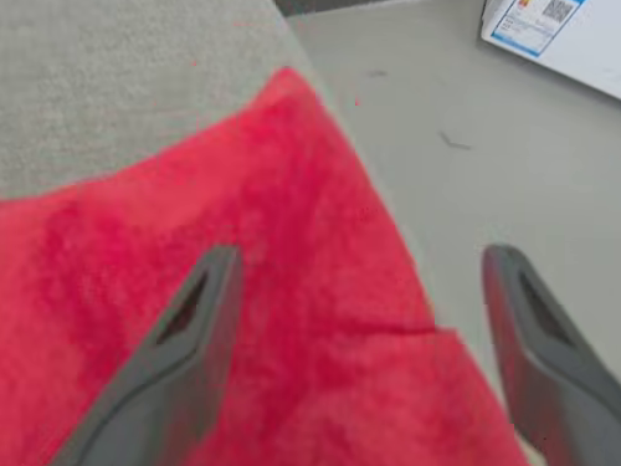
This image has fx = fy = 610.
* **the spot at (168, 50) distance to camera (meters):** 0.200
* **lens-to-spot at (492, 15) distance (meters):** 0.819
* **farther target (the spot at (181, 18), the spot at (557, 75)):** spot at (557, 75)
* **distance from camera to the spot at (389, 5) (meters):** 0.856
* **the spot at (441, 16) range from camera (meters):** 0.872
